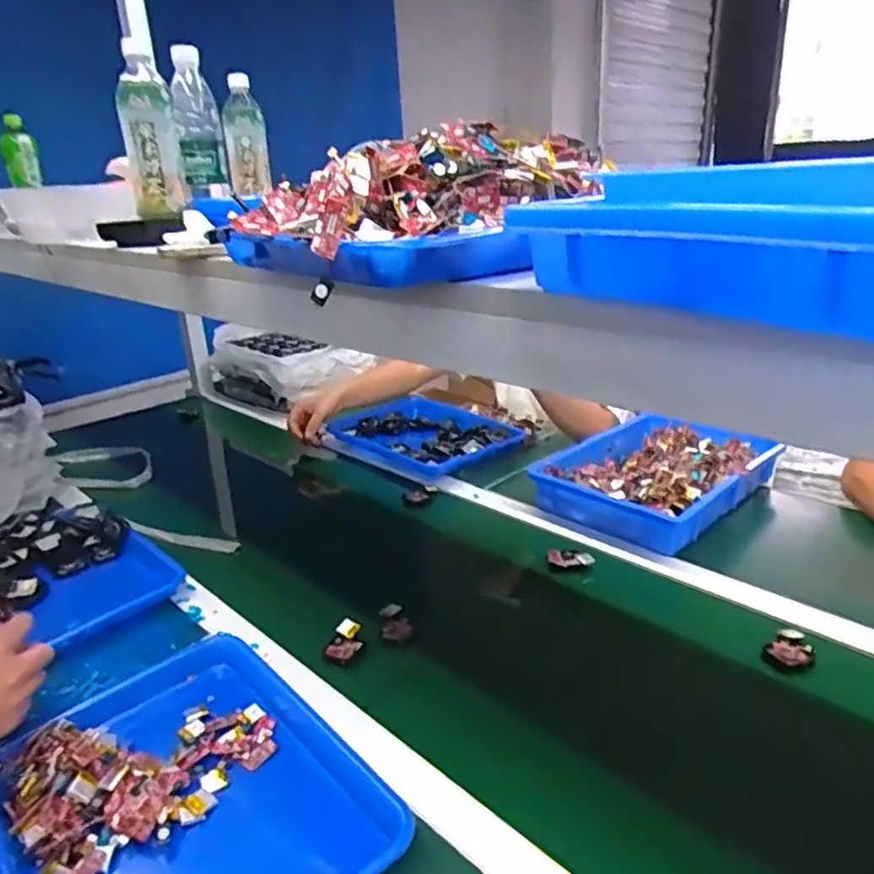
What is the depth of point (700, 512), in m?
1.000
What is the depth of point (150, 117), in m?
0.759
